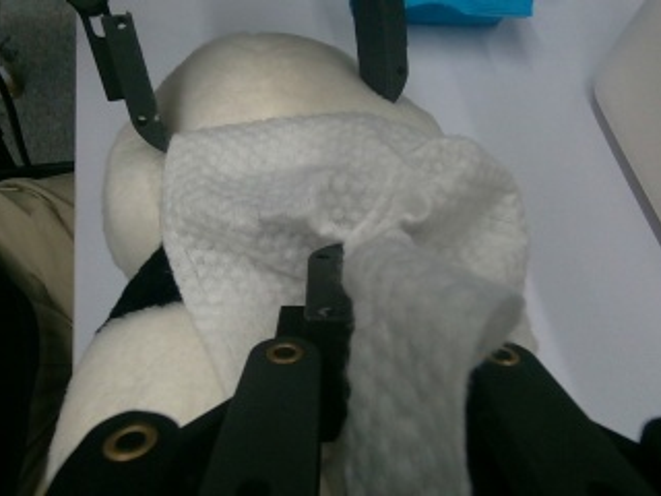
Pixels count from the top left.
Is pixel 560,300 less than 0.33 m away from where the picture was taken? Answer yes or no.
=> Yes.
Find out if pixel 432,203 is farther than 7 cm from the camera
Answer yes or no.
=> Yes.
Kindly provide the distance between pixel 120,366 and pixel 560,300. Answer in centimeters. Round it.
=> 22 cm.
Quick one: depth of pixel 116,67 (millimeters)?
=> 126 mm.
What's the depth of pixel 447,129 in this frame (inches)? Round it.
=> 11 in.
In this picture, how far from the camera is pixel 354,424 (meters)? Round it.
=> 0.07 m.
